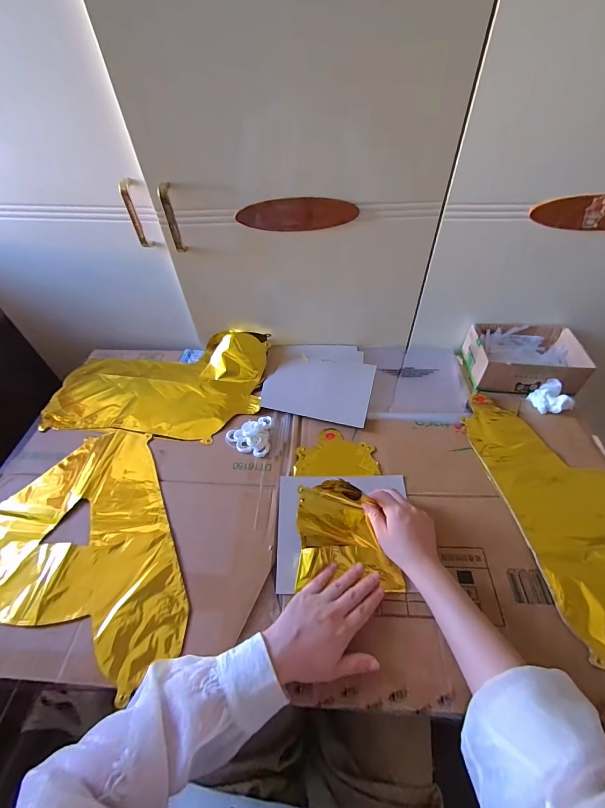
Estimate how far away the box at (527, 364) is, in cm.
64.0
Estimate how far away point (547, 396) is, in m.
0.575
